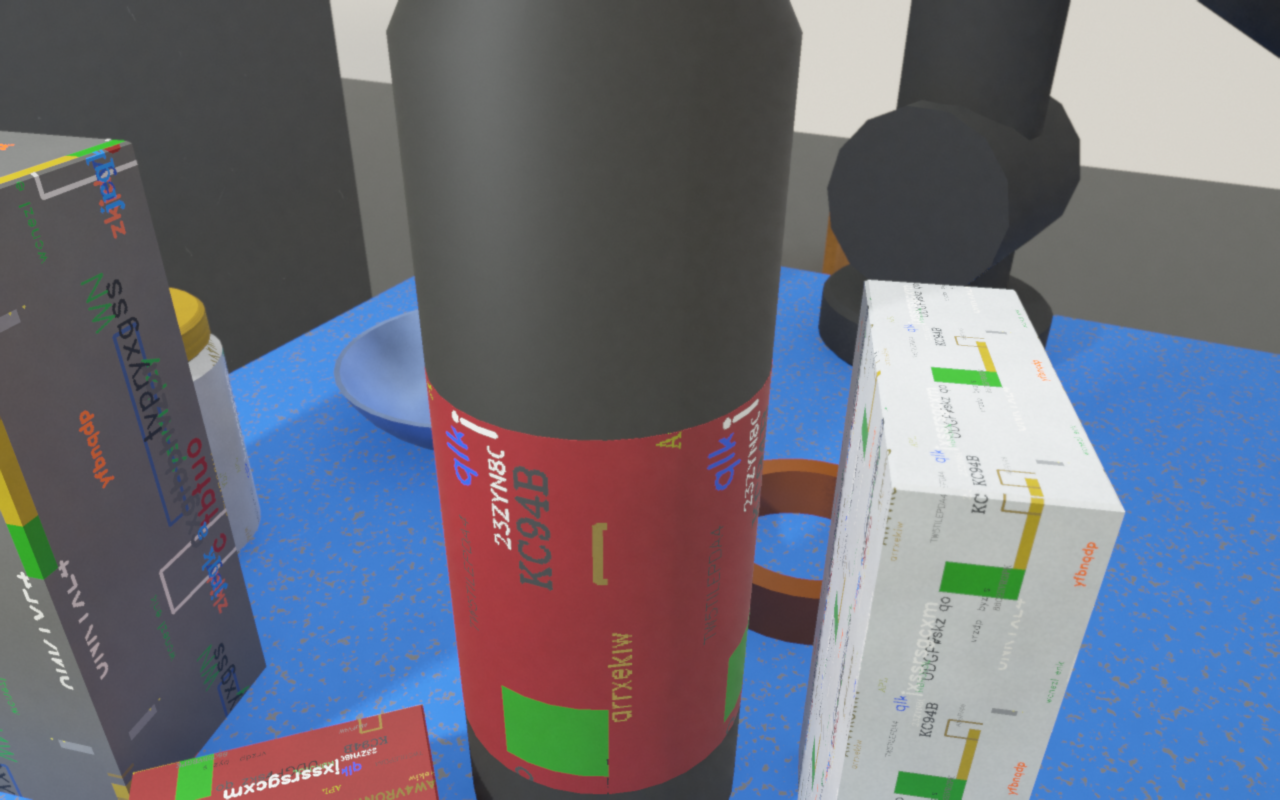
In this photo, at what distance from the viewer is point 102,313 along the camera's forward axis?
9.73 inches

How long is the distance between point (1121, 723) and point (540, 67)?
0.307 meters

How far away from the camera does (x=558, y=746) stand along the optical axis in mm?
247

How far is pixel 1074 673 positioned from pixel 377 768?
0.835 feet

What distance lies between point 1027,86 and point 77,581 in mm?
478

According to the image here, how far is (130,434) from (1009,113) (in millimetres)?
440

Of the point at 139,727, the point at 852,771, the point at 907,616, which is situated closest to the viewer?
the point at 907,616

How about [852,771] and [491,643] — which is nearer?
[852,771]

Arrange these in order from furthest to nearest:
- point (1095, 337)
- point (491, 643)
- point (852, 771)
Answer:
1. point (1095, 337)
2. point (491, 643)
3. point (852, 771)

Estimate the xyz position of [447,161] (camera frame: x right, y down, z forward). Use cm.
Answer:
(-3.7, -4.6, 17.8)

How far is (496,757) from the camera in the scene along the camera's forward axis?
264mm

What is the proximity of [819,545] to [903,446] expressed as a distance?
261 mm

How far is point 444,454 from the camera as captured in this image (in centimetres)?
22.3

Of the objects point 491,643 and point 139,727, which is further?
point 139,727

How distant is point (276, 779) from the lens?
0.267 m

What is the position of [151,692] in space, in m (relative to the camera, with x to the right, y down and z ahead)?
(-0.151, 0.091, 0.285)

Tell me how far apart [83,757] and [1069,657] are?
0.275 m

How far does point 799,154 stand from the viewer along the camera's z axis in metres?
4.386

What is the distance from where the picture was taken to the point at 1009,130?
491 mm

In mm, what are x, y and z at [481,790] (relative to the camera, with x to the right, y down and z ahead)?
(-49, 121, 284)

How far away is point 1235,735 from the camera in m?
0.325

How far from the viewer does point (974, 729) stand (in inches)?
6.89
